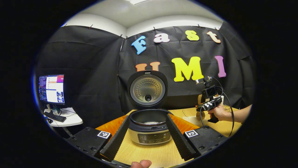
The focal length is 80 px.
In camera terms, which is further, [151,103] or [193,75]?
[193,75]

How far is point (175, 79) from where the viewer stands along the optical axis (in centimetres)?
71.9

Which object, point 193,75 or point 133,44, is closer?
point 193,75

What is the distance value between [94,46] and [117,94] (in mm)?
833

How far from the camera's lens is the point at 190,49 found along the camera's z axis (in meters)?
0.64

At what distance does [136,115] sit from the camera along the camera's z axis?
0.34 metres

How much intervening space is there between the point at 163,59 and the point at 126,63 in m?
0.50

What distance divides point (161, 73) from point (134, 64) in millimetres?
674

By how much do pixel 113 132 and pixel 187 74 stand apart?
763mm

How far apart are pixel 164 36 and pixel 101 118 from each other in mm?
1486

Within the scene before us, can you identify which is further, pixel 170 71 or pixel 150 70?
pixel 170 71

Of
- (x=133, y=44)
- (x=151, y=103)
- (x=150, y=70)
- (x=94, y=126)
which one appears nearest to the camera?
(x=150, y=70)

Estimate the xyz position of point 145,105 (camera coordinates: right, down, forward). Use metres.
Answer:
(-0.019, 0.136, 0.404)

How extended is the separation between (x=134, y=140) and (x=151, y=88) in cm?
31.0

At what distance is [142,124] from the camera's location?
23.8 cm

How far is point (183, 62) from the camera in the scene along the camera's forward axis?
678mm

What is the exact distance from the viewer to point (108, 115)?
2.594ft

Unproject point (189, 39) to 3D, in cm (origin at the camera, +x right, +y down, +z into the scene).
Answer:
(49.6, -63.1, 63.4)

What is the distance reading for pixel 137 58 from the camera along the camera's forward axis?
92.3 cm

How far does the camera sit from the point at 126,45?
102.7 cm

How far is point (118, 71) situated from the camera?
98.3 cm

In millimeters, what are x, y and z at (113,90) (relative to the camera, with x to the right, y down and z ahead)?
(-473, 79, 910)

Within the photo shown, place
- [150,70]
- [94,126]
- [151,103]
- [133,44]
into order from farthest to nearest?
[133,44]
[94,126]
[151,103]
[150,70]
